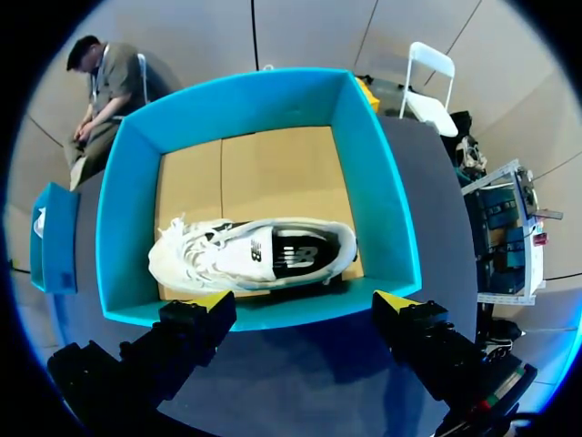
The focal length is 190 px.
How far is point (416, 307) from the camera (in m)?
0.071
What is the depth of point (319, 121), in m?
0.322
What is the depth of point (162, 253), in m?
0.198
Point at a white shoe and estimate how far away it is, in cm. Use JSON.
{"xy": [238, 259], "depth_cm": 18.2}
